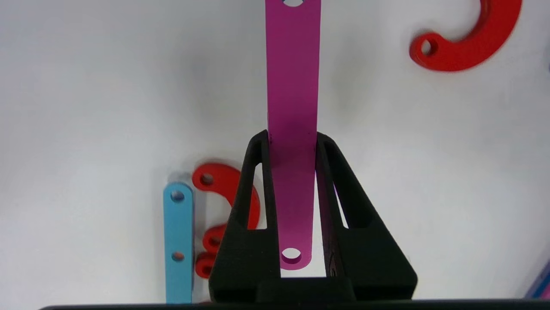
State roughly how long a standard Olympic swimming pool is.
50 metres
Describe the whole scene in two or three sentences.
A black two-fingered gripper holds a long magenta strip with holes at its ends above a pale, plain surface. A light blue strip with holes and some curved red pieces lie at the lower left, and another curved red piece is at the upper right. Part of something blue and purple shows at the lower right corner.
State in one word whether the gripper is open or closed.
Closed
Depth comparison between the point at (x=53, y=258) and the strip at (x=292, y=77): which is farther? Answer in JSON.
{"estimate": "point at (x=53, y=258)"}
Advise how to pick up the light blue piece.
Grip it gently across its narrow width.
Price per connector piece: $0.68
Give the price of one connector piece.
$0.68
